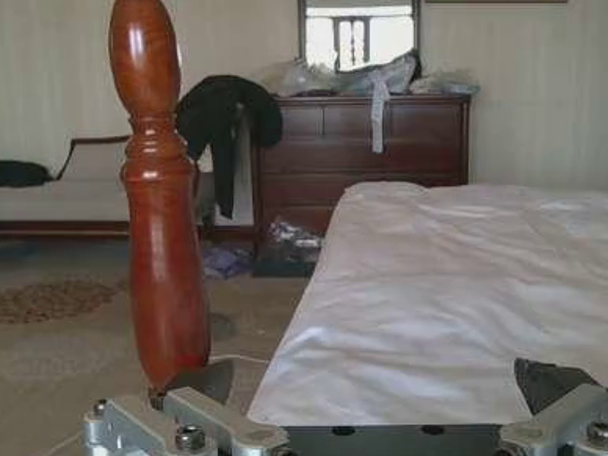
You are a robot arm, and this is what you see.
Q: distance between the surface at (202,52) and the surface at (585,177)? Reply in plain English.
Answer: About 2.44 m apart.
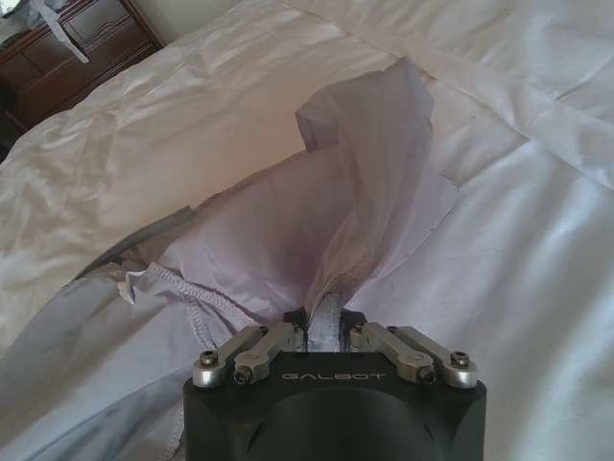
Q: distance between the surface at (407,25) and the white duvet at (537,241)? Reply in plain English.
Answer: About 0.36 m apart.
